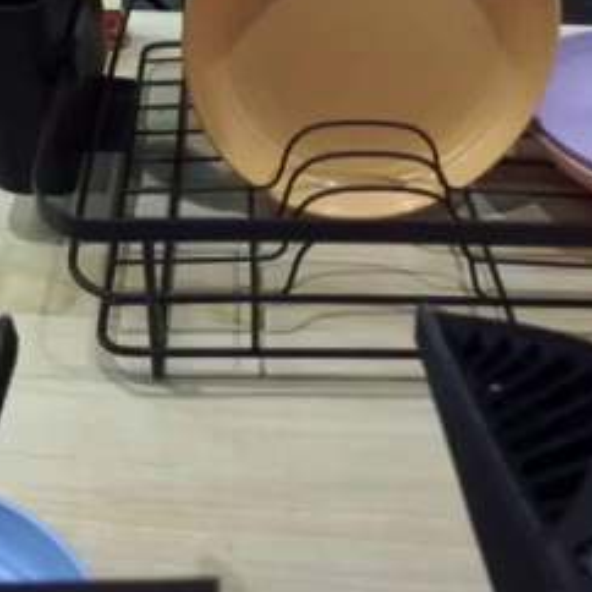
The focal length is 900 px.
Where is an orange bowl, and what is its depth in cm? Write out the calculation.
Position in the image: (370, 20)
Edge pixels: (187, 29), (558, 29)
Apparent span = 558 - 187 = 371 px
True span ≈ 17.4 cm
Distance from the camera = focal length * true span / apparent span = 900 * 17.4 / 371 = 42.2 cm
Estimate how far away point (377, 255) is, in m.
0.441
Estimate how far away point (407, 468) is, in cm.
34.6
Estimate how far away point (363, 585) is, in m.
0.310
